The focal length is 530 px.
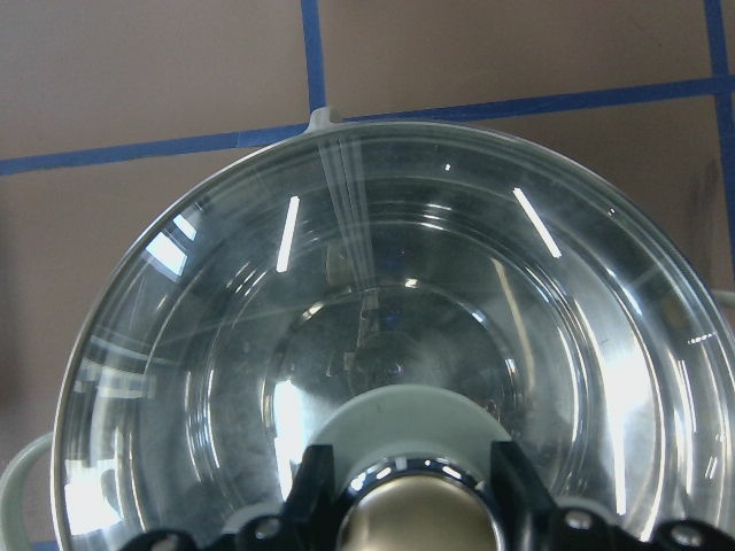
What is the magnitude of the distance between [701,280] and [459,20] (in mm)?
218

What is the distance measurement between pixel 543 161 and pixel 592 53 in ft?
0.59

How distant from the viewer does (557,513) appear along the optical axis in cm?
11.2

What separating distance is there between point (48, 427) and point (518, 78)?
354mm

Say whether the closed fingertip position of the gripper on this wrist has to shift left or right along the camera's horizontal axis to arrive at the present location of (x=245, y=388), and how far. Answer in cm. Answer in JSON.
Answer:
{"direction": "left", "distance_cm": 6.8}

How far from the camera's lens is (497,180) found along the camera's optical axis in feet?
0.63

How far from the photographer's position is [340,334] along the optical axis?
24.7 cm

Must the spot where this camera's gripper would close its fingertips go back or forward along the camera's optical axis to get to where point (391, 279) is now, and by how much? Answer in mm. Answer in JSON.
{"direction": "forward", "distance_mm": 79}

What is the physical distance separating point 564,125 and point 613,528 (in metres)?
0.26

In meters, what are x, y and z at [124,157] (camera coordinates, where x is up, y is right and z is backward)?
(0.070, -0.153, -0.324)

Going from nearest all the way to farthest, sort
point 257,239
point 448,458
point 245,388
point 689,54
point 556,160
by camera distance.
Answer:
point 448,458 → point 556,160 → point 257,239 → point 245,388 → point 689,54

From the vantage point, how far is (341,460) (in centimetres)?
13.5

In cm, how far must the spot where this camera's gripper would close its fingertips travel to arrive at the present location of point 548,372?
9.4

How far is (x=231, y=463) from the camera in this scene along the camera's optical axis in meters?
0.23

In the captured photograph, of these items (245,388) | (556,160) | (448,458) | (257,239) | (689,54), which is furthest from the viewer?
(689,54)

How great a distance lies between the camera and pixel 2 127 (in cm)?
32.7

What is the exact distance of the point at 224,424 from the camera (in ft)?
0.76

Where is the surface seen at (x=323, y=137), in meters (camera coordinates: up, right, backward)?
(0.047, -0.018, -0.185)

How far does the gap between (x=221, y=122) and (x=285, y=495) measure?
0.707ft

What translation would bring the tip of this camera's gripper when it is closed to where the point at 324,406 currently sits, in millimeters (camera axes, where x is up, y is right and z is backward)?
(-6, -35, -99)

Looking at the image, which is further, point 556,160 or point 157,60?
point 157,60

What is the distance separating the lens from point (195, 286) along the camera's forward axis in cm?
20.8

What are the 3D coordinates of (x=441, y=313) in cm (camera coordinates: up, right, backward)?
(-1.9, 3.0, -24.1)

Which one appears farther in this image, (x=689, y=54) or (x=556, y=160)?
(x=689, y=54)

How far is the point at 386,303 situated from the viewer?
24.2cm

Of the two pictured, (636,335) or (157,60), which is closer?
(636,335)

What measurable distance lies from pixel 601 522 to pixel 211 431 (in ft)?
0.55
